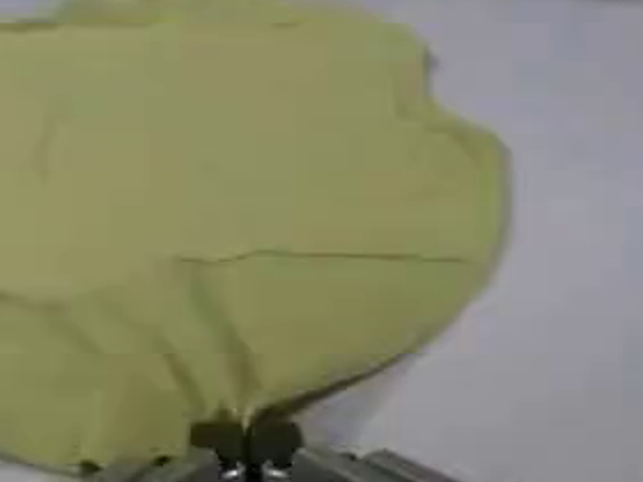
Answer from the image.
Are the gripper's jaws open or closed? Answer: The gripper looks closed, with its two dark fingertips close together.
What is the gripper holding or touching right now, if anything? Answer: the edge of yellow-green cloth
Which is the more distant of the spot at [60, 187] and the surface at [21, 285]? Answer: the spot at [60, 187]
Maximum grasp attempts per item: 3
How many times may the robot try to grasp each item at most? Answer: The robot may try to grasp each item at most 3 times.
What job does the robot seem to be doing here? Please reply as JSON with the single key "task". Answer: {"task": "handling a piece of cloth, possibly to fold or straighten it"}
